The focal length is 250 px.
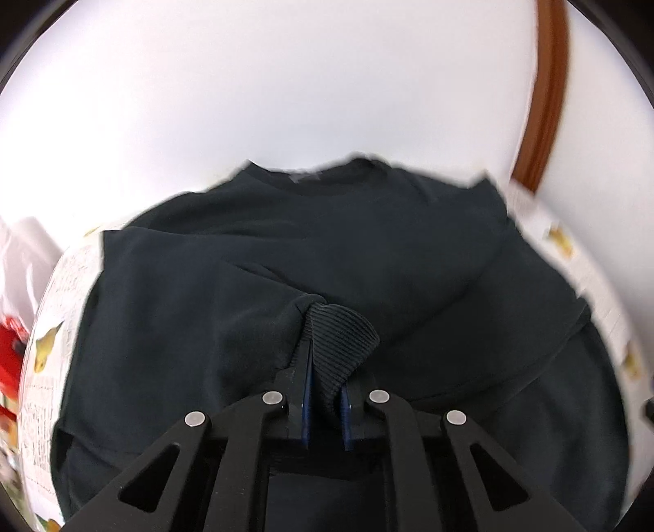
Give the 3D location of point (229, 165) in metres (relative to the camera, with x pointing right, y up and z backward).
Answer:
(-0.134, 0.162, -0.316)

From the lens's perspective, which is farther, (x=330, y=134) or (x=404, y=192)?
(x=330, y=134)

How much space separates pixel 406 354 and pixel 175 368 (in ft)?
0.528

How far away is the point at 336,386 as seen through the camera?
8.9cm

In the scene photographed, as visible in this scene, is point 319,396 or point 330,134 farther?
point 330,134

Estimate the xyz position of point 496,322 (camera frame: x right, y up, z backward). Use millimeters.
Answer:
(143, -35, -172)

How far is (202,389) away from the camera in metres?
0.136

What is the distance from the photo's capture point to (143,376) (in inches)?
5.45

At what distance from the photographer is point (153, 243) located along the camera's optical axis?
0.698 ft

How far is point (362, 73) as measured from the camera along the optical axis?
10.07 inches

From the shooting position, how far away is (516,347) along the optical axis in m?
0.151

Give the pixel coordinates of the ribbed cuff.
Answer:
[341, 339]

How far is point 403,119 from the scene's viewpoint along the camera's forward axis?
1.046ft

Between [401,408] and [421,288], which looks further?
[421,288]

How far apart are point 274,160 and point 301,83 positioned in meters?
0.120

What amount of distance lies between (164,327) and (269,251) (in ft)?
0.369

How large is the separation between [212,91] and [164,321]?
0.277 meters

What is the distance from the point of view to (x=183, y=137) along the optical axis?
26.3cm
